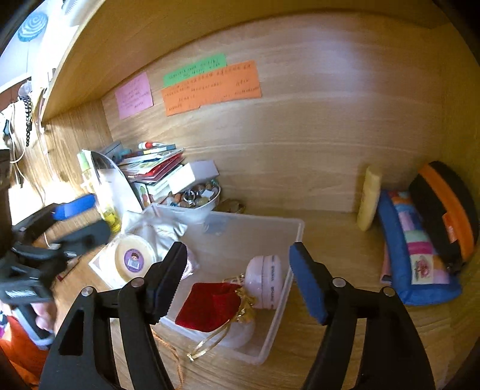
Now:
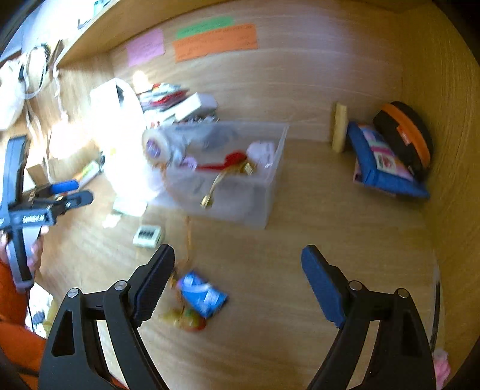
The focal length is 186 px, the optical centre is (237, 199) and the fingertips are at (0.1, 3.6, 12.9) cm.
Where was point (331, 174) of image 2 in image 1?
[354, 268]
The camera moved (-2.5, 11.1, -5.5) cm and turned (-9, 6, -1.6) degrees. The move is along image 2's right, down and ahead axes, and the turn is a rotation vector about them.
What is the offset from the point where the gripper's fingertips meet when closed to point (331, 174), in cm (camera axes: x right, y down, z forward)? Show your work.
In image 1: (354, 268)
Lens distortion: too large to triangulate
Estimated depth ≈ 28.3 cm
Right of the camera ≈ 15.8 cm
Down from the camera ≈ -4.2 cm
From the fingertips = (right, down, depth) - fingertips = (15.8, -4.2, 28.3) - (0.1, 3.6, 12.9) = (15.7, -7.8, 15.4) cm
Between the fingers? no
